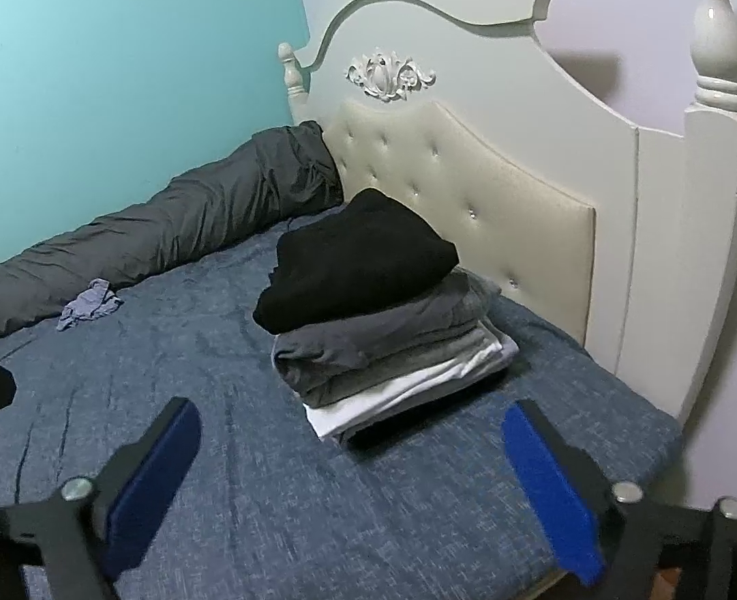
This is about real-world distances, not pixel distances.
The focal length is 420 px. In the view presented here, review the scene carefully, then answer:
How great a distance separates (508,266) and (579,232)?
18.0 centimetres

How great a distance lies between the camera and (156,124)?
124.5 cm

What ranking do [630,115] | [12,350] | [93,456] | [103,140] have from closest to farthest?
[630,115]
[93,456]
[12,350]
[103,140]

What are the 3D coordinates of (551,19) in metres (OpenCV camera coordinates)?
(0.276, -0.410, 0.472)

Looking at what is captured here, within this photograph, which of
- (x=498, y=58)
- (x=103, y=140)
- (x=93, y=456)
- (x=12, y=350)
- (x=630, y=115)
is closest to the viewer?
(x=630, y=115)

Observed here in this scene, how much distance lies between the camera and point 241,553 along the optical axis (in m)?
0.424

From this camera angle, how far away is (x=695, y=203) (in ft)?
1.051

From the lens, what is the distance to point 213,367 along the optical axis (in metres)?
0.767

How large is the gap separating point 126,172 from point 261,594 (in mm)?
1398

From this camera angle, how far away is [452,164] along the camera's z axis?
0.708m

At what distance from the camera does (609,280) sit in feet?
1.625

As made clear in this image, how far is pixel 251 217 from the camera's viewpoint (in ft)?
3.997

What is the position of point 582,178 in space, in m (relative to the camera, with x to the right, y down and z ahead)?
(0.277, -0.154, 0.473)

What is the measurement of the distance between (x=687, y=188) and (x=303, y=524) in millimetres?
571

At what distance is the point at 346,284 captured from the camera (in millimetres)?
453

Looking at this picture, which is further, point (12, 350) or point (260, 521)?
point (12, 350)

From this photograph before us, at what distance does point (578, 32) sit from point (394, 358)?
0.520 meters

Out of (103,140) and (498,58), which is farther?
(103,140)

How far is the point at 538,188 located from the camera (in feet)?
1.787

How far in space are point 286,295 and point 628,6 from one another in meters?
0.562

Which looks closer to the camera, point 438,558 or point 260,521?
point 438,558

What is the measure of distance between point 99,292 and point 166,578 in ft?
3.092

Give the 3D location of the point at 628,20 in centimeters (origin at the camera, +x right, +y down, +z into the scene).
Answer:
(33.5, -34.8, 36.4)
